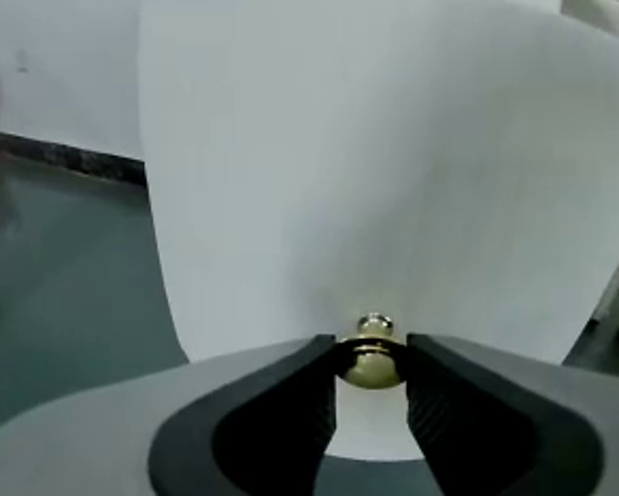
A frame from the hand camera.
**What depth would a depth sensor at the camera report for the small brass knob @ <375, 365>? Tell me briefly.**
It's 115 millimeters away.

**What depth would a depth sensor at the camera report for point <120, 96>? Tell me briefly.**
It's 907 millimeters away.

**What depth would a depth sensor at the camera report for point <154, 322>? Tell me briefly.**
It's 600 millimeters away.

